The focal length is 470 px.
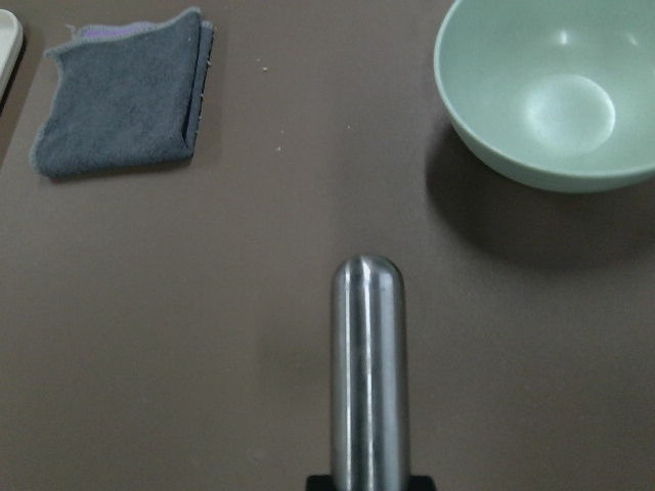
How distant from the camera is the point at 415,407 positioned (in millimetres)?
229

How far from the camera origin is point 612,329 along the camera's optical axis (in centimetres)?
22.2

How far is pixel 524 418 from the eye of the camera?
0.217 m

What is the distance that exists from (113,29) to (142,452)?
0.312 meters

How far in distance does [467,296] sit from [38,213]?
29.5 cm

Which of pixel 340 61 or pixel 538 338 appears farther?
pixel 340 61

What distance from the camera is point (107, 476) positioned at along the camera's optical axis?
0.839ft

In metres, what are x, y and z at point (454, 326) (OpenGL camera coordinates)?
(0.064, -0.042, -0.239)

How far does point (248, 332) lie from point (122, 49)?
24.3cm

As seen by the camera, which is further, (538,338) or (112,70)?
(112,70)

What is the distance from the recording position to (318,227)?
0.277 m

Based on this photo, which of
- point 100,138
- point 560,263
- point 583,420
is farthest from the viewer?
point 100,138

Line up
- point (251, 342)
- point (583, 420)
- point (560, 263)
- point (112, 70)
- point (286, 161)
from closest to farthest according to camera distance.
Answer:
point (583, 420) → point (560, 263) → point (251, 342) → point (286, 161) → point (112, 70)

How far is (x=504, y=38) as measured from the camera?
0.852 ft

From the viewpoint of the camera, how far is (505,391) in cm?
22.3

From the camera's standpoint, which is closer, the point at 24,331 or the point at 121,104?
the point at 24,331

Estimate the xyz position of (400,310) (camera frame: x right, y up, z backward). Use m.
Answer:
(0.017, -0.016, -0.112)

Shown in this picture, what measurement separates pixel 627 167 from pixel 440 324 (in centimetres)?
11.5

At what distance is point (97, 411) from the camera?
0.270 m

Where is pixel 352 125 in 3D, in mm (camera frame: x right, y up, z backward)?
(15, 74, -295)

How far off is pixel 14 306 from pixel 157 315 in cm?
10.8

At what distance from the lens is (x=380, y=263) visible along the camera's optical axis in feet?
0.370

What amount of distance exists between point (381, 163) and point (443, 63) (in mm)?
69
